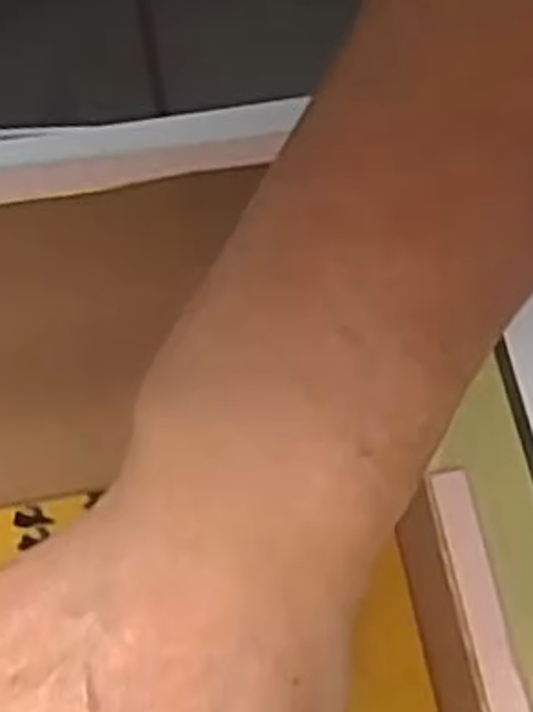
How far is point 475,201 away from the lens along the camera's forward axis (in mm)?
254

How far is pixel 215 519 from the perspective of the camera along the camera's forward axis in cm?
23.9

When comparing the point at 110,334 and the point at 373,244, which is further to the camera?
the point at 110,334

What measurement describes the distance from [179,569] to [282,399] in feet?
0.139

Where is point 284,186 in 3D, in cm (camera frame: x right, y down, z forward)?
(0.4, -4.1, 26.4)

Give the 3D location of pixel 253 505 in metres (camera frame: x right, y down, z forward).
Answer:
(-0.003, 0.031, 0.238)

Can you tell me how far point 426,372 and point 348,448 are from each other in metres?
0.025

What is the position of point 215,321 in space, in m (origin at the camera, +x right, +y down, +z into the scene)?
(-0.012, -0.008, 0.255)

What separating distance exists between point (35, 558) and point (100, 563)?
0.72 inches

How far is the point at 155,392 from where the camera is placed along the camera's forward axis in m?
0.253

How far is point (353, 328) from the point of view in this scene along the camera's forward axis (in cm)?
24.4

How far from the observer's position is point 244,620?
238 millimetres

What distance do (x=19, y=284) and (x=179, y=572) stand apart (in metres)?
0.120

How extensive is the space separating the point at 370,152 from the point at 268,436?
2.79 inches

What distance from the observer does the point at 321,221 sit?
0.833ft

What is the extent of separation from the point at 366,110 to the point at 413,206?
0.027 meters

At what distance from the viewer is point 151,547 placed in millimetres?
242

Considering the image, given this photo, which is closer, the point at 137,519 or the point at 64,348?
the point at 137,519

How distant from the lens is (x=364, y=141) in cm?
25.7

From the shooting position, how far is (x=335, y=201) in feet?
0.837
